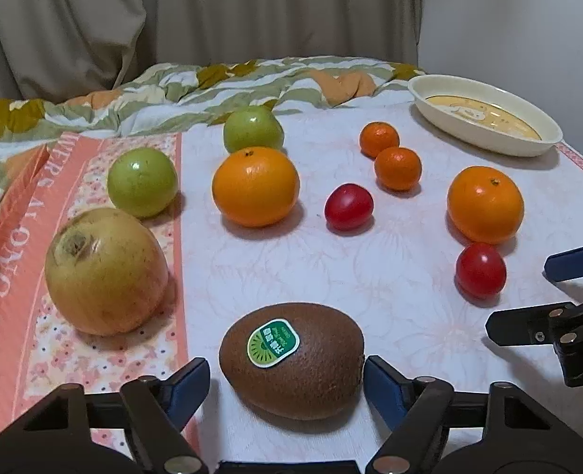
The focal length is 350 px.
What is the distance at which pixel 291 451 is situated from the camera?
13.1 cm

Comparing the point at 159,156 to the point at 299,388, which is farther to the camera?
the point at 159,156

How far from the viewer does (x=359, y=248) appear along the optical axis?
0.22 metres

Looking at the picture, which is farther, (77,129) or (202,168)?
(77,129)

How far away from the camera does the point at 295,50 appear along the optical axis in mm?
1380

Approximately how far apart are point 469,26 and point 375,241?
1223 mm

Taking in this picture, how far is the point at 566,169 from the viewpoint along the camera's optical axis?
318 millimetres

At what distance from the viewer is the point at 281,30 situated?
1.30 metres

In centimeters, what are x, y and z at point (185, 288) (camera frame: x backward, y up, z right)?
(-20.4, -3.0, -6.4)

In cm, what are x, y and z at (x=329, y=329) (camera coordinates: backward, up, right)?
(-13.5, -3.6, 1.5)

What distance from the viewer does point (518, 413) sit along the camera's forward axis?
2.91 inches

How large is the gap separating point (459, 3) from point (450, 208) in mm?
1242

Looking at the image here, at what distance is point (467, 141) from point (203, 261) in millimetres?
290

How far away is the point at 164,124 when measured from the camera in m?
0.81

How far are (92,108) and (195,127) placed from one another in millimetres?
414

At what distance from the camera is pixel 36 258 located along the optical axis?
9.16 inches

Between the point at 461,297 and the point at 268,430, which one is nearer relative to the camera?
the point at 268,430

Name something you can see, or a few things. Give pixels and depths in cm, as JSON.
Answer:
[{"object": "kiwi", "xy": [293, 360], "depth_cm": 12.6}]
